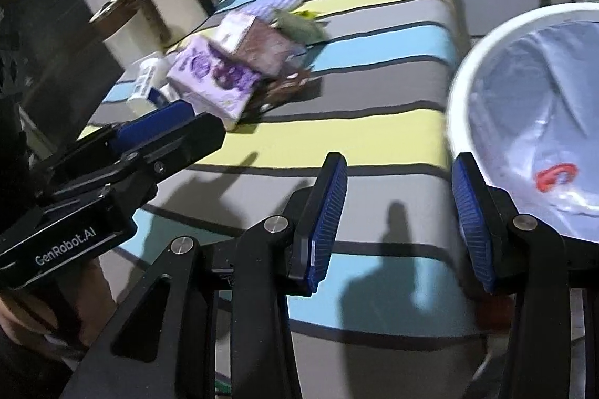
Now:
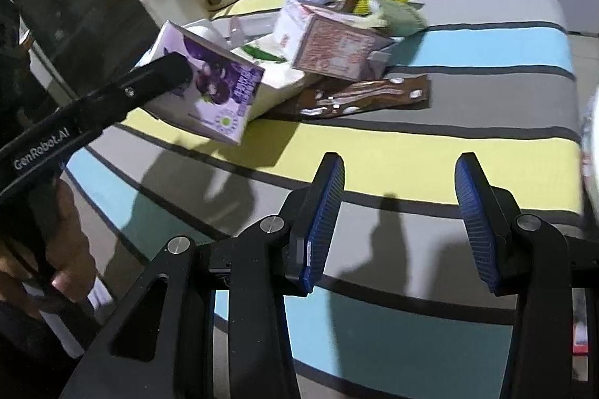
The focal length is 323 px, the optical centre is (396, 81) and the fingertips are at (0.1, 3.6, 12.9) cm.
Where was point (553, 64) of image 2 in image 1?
[425, 53]
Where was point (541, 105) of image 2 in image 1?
[410, 86]
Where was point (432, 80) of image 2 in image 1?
[326, 78]
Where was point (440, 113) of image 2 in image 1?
[330, 101]
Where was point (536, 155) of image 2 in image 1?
[402, 124]
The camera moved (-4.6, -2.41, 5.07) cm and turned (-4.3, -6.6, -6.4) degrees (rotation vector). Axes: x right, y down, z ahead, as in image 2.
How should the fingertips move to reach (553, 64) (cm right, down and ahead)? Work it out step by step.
In image 1: (425, 53)
Lens distortion: too large to triangulate
Depth ≈ 18.8 cm
Right of the camera ≈ 9.9 cm
Down from the camera ≈ -1.1 cm
Offset = (right, down, depth) - fingertips = (9.9, -1.1, 18.8) - (0.1, 3.6, 12.9) = (9.8, -4.7, 5.9) cm
Between the fingers? no
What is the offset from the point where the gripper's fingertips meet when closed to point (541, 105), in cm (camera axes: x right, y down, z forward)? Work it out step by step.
In image 1: (410, 86)
Lens distortion: too large to triangulate
Depth ≈ 16.9 cm
Right of the camera ≈ 8.2 cm
Down from the camera ≈ 1.4 cm
Offset = (right, down, depth) - fingertips = (8.2, 1.4, 16.9) - (0.1, 3.6, 12.9) = (8.1, -2.2, 4.0) cm
Between the fingers? no
